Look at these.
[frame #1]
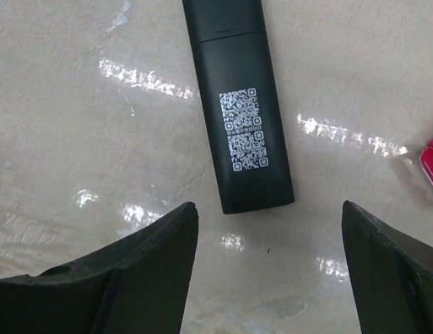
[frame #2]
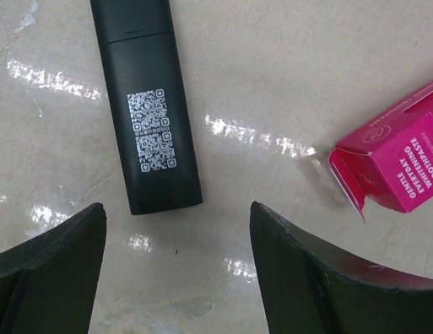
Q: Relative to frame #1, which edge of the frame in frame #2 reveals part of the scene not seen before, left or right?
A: right
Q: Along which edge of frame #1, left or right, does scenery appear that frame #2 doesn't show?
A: left
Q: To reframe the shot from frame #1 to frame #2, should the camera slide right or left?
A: right
